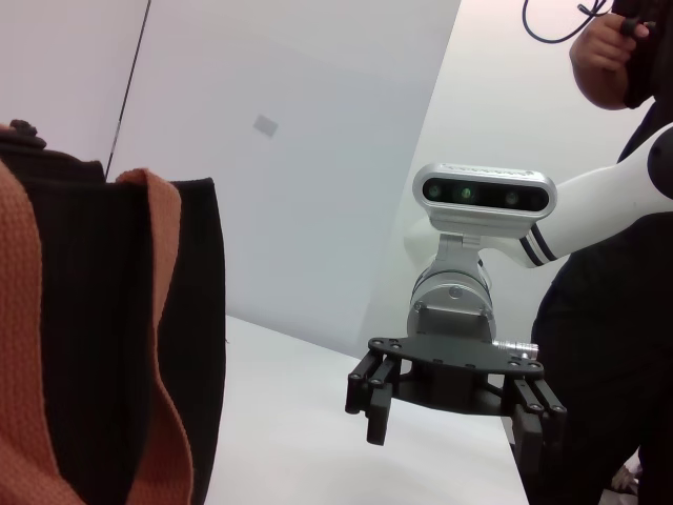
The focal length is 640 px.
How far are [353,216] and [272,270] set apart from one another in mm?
136

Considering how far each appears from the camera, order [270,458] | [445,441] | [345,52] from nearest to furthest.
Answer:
[270,458] < [445,441] < [345,52]

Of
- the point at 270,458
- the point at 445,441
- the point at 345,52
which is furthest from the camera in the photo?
the point at 345,52

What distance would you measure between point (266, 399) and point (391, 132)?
420mm

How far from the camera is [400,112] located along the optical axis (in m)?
0.862

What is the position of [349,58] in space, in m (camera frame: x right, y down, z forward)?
(0.027, -0.264, 0.860)

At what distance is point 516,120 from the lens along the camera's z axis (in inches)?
67.14

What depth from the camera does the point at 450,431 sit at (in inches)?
26.48

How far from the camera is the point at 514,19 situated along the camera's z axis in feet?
5.528

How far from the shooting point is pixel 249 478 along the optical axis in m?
0.457

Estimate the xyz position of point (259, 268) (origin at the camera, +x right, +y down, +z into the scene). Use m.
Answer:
(-0.098, 0.019, 0.891)

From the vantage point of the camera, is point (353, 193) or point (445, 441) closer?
point (445, 441)

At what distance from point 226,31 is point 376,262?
0.374m

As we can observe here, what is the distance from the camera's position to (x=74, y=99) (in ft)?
2.636

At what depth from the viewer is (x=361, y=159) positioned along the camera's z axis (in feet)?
2.853

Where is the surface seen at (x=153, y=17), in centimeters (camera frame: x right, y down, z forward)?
(-24.0, -32.4, 88.0)

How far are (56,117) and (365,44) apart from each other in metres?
0.402

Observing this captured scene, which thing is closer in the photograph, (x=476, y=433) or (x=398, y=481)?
(x=398, y=481)

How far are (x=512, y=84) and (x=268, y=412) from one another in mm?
1373

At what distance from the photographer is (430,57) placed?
85.4 centimetres

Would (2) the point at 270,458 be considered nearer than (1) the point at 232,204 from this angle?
Yes

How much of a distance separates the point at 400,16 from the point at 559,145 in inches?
39.49

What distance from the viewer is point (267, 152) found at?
88.2cm
